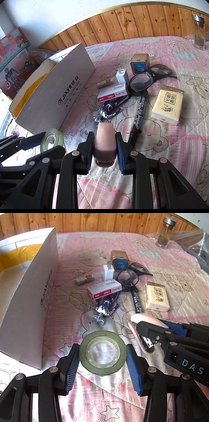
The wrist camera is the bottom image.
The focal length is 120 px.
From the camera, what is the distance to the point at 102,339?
122 mm

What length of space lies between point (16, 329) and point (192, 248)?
1.067 meters

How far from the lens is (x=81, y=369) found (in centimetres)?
17.9

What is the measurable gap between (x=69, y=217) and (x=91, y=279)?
451mm

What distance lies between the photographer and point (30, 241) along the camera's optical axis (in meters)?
0.234

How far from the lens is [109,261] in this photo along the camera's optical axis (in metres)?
0.350

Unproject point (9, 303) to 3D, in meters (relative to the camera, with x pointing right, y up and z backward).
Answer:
(-0.093, 0.013, -0.089)

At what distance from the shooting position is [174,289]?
1.053 feet

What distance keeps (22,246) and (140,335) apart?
37.6 centimetres

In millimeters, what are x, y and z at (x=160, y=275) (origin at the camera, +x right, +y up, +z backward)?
(189, 141, -352)

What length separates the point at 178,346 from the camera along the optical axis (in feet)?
0.272

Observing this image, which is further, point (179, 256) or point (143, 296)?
point (179, 256)

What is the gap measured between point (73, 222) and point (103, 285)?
488 millimetres

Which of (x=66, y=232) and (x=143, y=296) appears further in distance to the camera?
(x=66, y=232)

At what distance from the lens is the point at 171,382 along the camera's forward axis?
65mm

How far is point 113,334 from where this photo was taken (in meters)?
0.125

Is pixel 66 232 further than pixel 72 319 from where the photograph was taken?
Yes

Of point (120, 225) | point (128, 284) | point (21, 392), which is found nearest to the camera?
point (21, 392)

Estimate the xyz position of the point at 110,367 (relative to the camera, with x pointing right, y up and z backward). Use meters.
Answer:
(0.006, -0.047, -0.106)

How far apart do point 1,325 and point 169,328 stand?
7.68 inches

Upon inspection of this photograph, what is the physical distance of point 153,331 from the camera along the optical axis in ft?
0.437

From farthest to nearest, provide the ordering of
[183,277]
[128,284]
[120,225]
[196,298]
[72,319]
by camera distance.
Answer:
1. [120,225]
2. [183,277]
3. [196,298]
4. [128,284]
5. [72,319]

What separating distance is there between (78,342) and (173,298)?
278mm
